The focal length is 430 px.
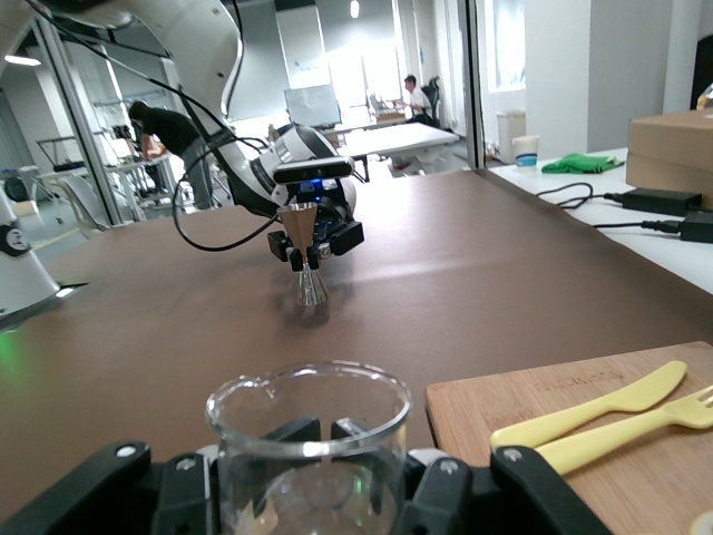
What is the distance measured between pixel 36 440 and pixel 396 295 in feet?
1.36

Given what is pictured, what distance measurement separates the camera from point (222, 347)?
0.52 meters

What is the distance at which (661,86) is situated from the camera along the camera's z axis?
2.34 metres

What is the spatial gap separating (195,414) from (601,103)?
2.71 metres

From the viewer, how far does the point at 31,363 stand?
0.55 m

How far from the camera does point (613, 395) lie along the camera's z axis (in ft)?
1.02

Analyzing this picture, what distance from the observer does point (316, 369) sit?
151mm

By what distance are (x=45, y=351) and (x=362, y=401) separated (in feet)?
2.02

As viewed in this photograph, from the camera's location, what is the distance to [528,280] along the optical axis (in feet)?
1.83

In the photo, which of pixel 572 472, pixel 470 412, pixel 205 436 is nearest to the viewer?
pixel 572 472

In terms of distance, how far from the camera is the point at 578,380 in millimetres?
338

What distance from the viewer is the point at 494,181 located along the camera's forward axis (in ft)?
3.72

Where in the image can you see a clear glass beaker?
(308, 447)

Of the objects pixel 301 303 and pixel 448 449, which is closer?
pixel 448 449

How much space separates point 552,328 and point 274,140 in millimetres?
505

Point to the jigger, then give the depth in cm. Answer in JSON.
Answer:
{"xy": [308, 261], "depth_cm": 53.4}

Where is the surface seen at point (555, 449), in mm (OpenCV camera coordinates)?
(123, 113, 269)

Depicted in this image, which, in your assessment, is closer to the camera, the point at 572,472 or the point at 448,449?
the point at 572,472

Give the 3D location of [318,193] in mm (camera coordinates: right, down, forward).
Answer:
(-55, -100, 571)
